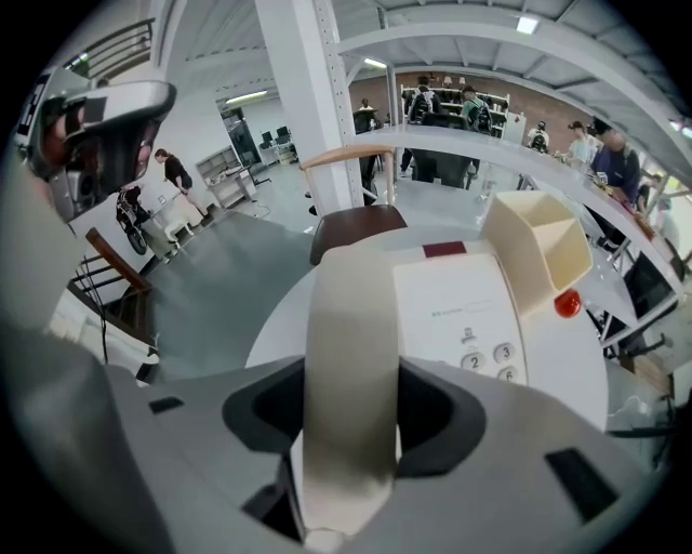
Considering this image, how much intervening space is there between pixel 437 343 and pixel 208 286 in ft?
6.706

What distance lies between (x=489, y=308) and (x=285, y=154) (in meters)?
6.135

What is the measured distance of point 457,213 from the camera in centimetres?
80.6

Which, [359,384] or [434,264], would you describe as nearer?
[359,384]

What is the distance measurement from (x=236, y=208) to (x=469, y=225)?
398.4 cm

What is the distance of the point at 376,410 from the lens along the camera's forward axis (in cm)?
7.8

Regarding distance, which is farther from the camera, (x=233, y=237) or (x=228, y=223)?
(x=228, y=223)

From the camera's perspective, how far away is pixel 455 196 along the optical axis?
3.043 ft

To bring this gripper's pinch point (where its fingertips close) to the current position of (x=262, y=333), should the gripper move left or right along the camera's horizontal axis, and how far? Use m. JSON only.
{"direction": "left", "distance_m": 0.109}

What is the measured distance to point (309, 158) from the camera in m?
0.698

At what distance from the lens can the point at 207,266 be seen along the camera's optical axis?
1.594m

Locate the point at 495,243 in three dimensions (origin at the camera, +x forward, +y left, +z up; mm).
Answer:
(123, -134, 30)

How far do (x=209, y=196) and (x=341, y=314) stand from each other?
4356mm

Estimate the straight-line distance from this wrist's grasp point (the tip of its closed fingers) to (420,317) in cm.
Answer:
6.0

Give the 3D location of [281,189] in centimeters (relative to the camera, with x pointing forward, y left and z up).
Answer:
(298.8, 147.0, 177.1)

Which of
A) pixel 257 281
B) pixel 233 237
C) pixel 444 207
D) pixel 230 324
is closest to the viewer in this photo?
pixel 444 207

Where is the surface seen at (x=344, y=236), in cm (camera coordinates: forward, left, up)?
(66.3, 3.5, 16.2)

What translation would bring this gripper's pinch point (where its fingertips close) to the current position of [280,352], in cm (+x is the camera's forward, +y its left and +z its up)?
(6.5, 7.7, -3.7)

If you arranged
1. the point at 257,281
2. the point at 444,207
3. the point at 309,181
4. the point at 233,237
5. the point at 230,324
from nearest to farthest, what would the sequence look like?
the point at 309,181 → the point at 444,207 → the point at 230,324 → the point at 257,281 → the point at 233,237

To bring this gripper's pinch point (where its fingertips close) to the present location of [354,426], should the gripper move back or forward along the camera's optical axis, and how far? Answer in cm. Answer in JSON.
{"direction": "back", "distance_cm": 3.2}

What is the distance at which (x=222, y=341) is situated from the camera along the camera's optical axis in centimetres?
102.3

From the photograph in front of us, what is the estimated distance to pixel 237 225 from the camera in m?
2.099

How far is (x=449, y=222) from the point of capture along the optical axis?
769 millimetres

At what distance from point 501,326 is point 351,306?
0.385 ft

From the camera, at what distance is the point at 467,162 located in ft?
3.206

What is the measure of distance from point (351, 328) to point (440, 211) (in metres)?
0.984

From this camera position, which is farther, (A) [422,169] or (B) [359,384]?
(A) [422,169]
